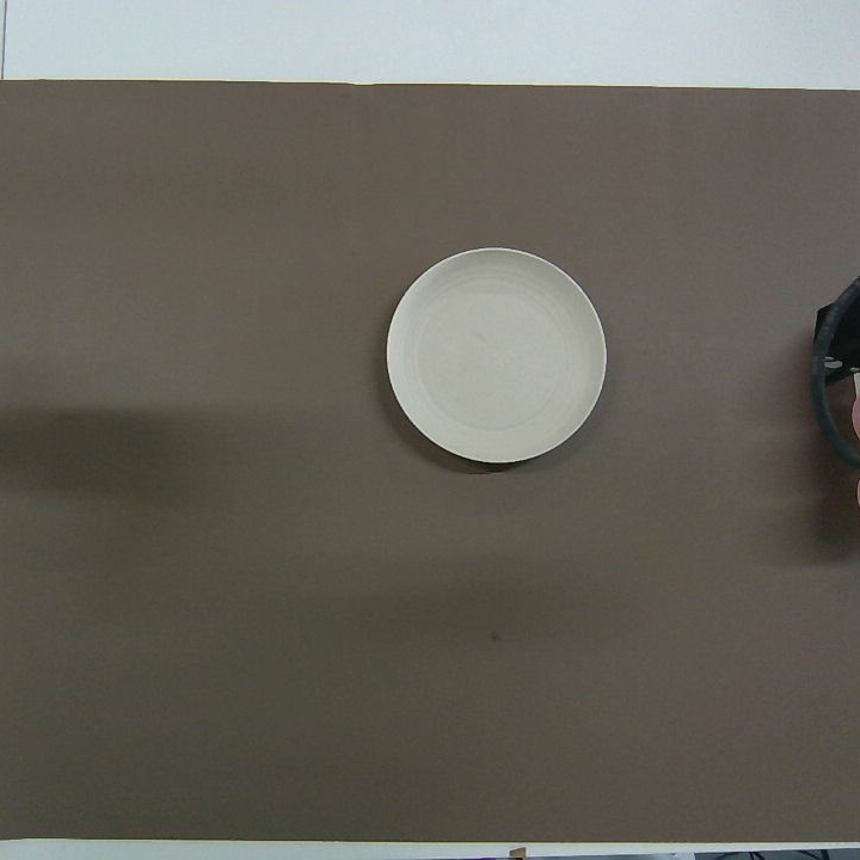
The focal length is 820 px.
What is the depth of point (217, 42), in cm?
91.3
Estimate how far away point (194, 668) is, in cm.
83.4
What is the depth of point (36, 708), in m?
0.82
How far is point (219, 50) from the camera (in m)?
0.91
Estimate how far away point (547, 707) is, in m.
0.82
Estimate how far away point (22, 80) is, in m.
0.90
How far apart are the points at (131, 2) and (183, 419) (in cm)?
47.6
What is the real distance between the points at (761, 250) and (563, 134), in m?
0.25
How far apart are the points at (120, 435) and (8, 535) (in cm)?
15.2
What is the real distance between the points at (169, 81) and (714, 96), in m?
0.60
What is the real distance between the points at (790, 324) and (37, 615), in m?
0.85
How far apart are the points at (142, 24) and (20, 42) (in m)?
0.14
